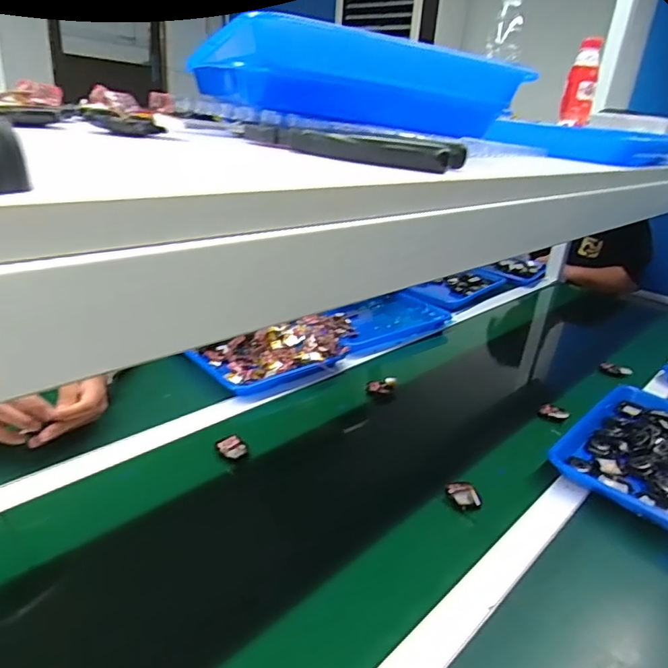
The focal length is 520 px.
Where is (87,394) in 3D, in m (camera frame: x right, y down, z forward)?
(-0.330, 0.081, 0.700)

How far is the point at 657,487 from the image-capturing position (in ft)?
2.243

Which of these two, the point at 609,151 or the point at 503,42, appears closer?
the point at 609,151

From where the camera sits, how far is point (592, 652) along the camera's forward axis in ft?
1.620

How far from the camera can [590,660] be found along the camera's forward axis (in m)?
0.488

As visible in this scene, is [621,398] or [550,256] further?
[550,256]

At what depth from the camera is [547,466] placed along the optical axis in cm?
69.8

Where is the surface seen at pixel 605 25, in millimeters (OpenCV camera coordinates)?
(742, -844, 1433)

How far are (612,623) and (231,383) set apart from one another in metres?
0.588

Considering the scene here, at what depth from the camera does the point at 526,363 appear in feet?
5.685

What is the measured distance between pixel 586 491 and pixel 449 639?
0.323 m

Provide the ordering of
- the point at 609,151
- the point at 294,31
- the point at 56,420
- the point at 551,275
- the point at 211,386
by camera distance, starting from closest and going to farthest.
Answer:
the point at 294,31 → the point at 609,151 → the point at 56,420 → the point at 211,386 → the point at 551,275

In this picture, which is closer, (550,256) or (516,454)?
(516,454)

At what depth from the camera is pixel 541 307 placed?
5.466 feet

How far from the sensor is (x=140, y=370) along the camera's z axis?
0.842 meters

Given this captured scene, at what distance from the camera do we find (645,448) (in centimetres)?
75.0

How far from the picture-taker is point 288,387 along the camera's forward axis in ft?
2.879

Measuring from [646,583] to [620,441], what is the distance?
0.785ft

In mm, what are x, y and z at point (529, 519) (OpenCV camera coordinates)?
(284, 270, 760)

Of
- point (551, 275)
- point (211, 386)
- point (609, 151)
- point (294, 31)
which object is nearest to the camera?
point (294, 31)

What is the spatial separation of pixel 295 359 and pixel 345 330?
8.85 inches

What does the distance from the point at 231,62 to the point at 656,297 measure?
6.274ft

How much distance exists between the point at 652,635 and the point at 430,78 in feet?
1.844
